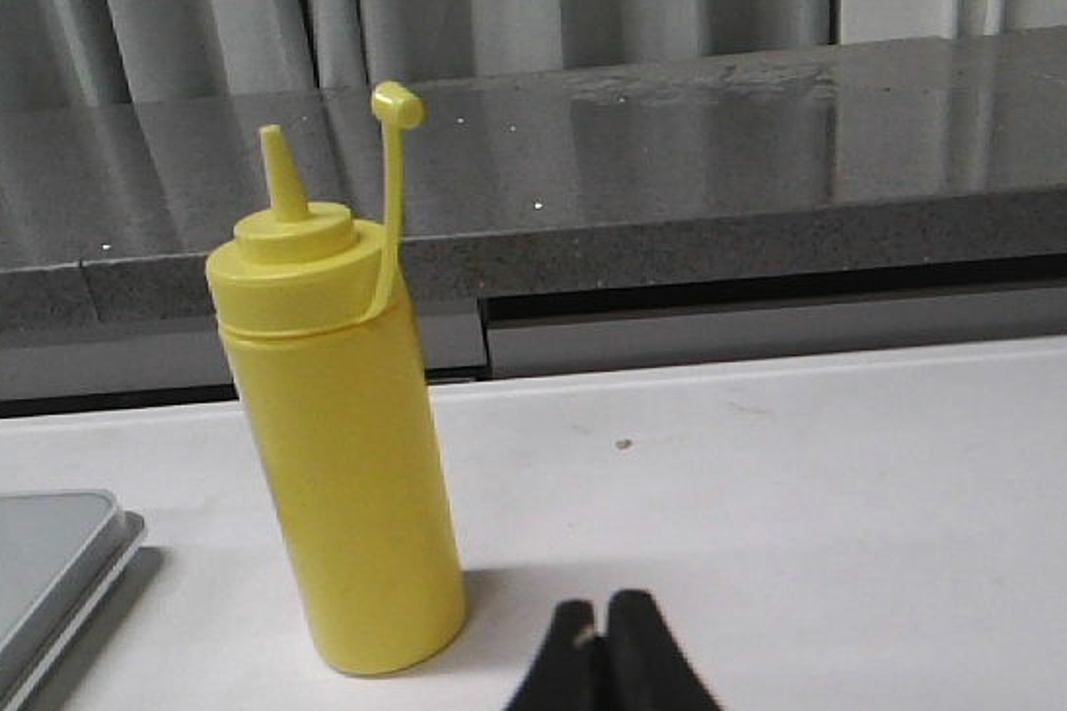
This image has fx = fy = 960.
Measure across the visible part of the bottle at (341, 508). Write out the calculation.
True span: about 17.9 cm
Edge pixels: (316, 202), (356, 675)
Span in pixels = sqrt((356 - 316)^2 + (675 - 202)^2) = 475 px
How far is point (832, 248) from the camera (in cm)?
55.3
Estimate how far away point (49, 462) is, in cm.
55.0
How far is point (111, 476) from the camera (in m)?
0.531
